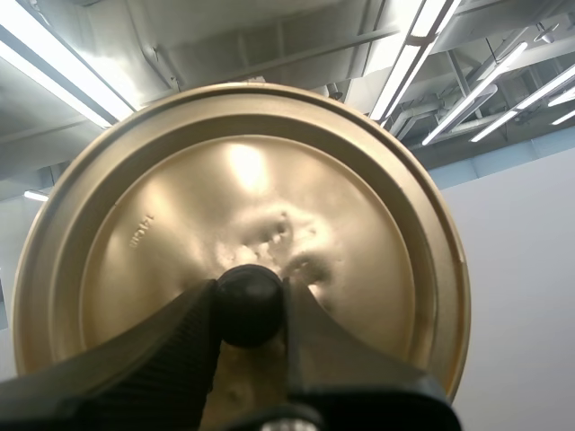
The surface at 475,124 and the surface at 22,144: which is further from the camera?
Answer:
I think the surface at 475,124.
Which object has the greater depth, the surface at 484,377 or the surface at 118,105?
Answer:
I'd go with the surface at 118,105.
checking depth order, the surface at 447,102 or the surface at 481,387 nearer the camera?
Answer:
the surface at 481,387
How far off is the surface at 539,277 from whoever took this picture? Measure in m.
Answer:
0.54 m from the camera.
